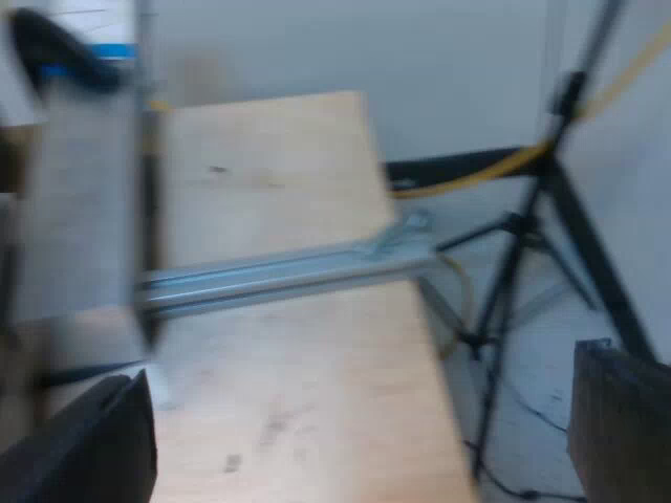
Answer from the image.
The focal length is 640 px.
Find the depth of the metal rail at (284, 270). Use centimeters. Looks like 53.1cm.
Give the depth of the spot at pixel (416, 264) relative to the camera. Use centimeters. Close to 54.9cm.
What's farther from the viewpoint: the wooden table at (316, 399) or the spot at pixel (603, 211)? My answer is the spot at pixel (603, 211).
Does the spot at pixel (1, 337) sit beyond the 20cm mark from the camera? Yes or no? yes
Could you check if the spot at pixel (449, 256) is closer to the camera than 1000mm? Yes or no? no
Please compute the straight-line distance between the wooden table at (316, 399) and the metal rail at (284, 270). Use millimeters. roughly 111mm
